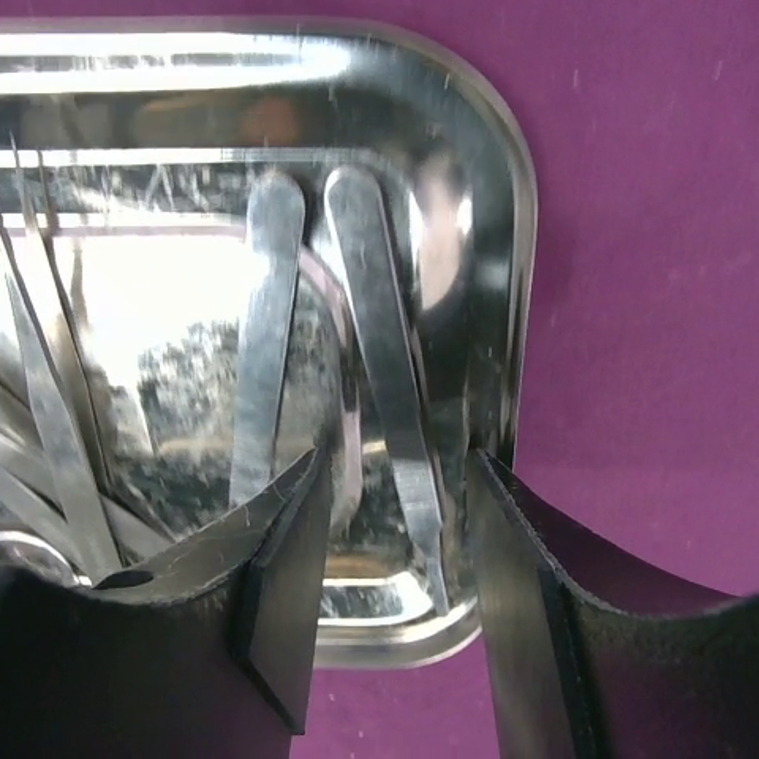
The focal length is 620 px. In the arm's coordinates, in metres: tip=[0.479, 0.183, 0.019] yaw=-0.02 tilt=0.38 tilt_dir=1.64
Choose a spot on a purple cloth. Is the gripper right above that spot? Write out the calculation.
Purple cloth: at (709, 418)
Spot straight below the gripper: (397, 462)
Error right in the image ≈ 0.073 m
Error up in the image ≈ 0.012 m
Image right, in the arm's axes = (cos(yaw), sin(yaw)) = (cos(-0.02), sin(-0.02)) = (1.000, -0.020)
Image up, in the arm's axes = (-sin(yaw), cos(yaw)) = (0.020, 1.000)
Move = error right × image right + error up × image up = 0.073 × (1.000, -0.020) + 0.012 × (0.020, 1.000) = (0.073, 0.011) m
New position = tip + move = (0.479, 0.183) + (0.073, 0.011) = (0.552, 0.194) m
Distance to move = √(0.073² + 0.011²) = 0.074 m
Lined up (within 0.02 m)? 0.074 ≥ 0.02, so no
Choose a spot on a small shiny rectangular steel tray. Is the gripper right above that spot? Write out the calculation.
Small shiny rectangular steel tray: at (185, 252)
Spot straight below the gripper: (397, 462)
Error right in the image ≈ -0.042 m
Error up in the image ≈ 0.051 m
Image right, in the arm's axes = (cos(yaw), sin(yaw)) = (cos(-0.02), sin(-0.02)) = (1.000, -0.020)
Image up, in the arm's axes = (-sin(yaw), cos(yaw)) = (0.020, 1.000)
Move = error right × image right + error up × image up = -0.042 × (1.000, -0.020) + 0.051 × (0.020, 1.000) = (-0.041, 0.052) m
New position = tip + move = (0.479, 0.183) + (-0.041, 0.052) = (0.438, 0.235) m
Distance to move = √((-0.041)² + 0.052²) = 0.066 m
Lined up (within 0.02 m)? 0.066 ≥ 0.02, so no
